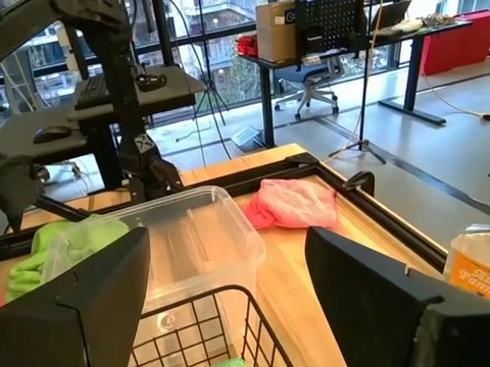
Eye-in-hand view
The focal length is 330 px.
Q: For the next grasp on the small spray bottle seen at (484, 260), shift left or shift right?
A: Going by the photo, right.
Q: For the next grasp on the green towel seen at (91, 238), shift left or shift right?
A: Going by the photo, left.
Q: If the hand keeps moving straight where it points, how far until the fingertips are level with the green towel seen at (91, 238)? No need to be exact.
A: 35 cm or so.
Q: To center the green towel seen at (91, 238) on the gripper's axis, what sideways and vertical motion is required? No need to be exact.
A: It's 18 cm to the left and 20 cm down.
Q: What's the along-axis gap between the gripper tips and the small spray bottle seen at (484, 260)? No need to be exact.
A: 18 cm more.
